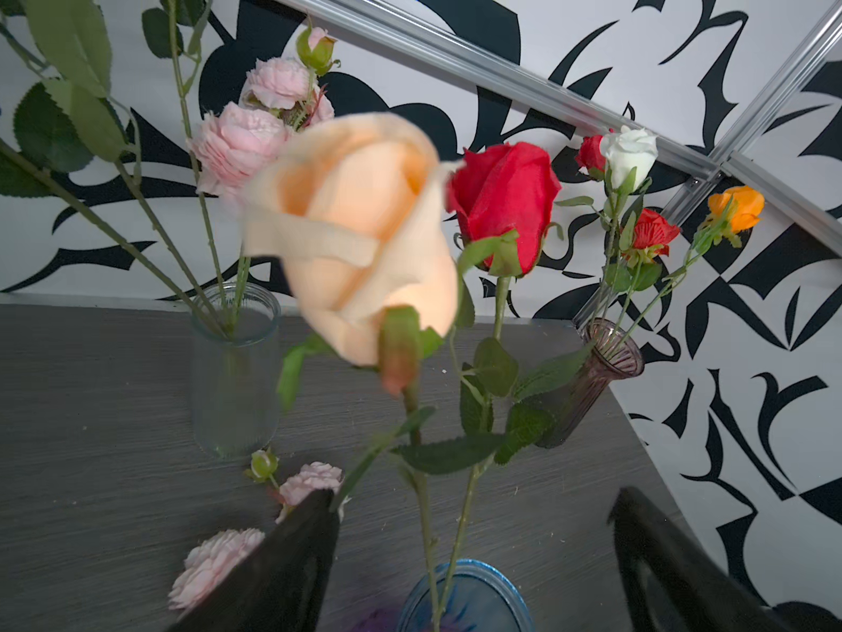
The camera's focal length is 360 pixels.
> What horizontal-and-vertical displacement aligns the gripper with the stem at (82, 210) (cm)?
23 cm left; 4 cm up
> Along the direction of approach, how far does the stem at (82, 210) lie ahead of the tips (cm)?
15 cm
